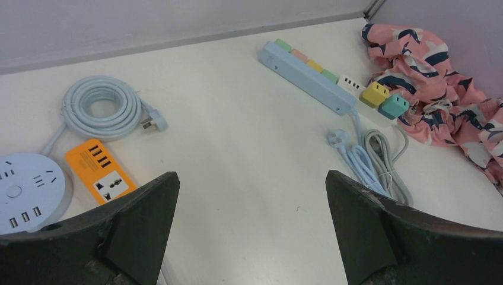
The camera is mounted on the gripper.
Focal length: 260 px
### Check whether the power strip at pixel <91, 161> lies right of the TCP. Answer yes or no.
no

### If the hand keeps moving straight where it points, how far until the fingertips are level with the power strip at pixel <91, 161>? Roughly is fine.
The approach depth from the fingertips to the power strip at pixel <91, 161> is about 128 millimeters.

